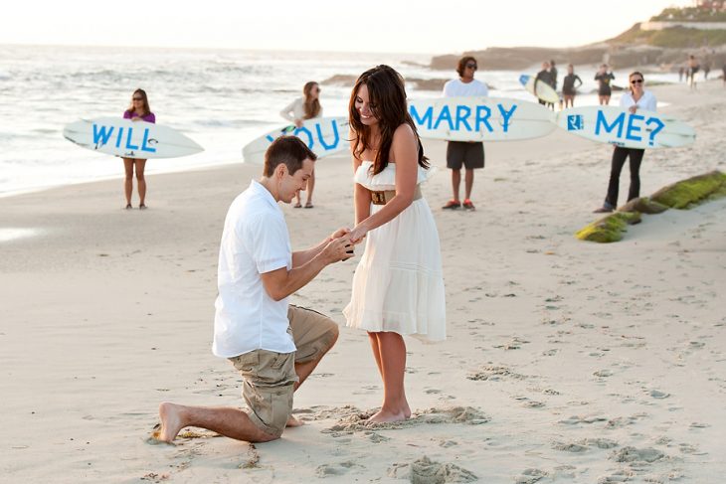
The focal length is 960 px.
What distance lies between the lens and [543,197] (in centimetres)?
1155

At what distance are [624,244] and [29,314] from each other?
16.6 feet

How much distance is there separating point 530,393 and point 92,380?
7.26 ft

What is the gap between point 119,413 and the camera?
14.3 ft

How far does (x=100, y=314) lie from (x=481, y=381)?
2.74 metres

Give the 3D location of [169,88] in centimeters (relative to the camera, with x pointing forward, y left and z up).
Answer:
(3800, 768, 608)

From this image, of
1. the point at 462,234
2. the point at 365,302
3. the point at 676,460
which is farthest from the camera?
the point at 462,234

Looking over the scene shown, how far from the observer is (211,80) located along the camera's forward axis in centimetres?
4619

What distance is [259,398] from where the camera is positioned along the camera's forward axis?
3826mm

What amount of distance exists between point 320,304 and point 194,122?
56.5 ft

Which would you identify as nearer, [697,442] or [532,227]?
[697,442]

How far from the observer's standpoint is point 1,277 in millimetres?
7441

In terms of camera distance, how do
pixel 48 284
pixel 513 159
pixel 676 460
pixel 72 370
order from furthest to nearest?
pixel 513 159, pixel 48 284, pixel 72 370, pixel 676 460

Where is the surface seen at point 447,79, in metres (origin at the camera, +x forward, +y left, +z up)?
(58.47, -5.13, 9.96)

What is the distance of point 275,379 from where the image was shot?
3.80 m

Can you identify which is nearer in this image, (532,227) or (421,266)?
(421,266)

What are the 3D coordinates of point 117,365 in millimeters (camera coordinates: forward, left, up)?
(5199, 1331, -670)

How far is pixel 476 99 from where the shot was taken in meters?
10.5

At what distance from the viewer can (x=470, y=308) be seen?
659cm

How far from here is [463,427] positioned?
4.08 metres

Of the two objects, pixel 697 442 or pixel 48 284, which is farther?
pixel 48 284

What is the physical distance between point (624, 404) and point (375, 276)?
1.30 meters

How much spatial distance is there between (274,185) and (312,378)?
5.49 feet
